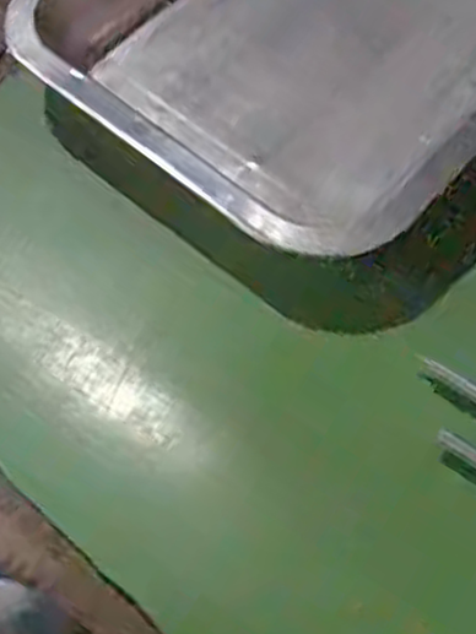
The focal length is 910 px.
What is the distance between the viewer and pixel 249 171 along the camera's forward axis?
354 millimetres

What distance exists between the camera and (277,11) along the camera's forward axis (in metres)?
0.392

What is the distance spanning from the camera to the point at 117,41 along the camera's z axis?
0.391m

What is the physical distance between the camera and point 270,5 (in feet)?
1.295

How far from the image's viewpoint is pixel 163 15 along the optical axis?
0.398 meters

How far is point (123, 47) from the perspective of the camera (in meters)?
0.389

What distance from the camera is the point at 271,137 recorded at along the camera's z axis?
0.365m

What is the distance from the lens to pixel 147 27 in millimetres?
397

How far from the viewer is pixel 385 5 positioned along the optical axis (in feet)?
1.290
